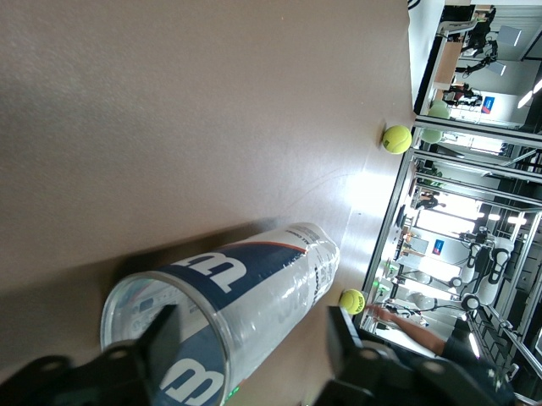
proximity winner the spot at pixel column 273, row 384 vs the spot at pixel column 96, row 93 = The spot at pixel column 96, row 93.
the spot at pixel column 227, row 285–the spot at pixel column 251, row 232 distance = 13 centimetres.
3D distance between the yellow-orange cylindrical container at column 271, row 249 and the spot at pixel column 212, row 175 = Not in the image.
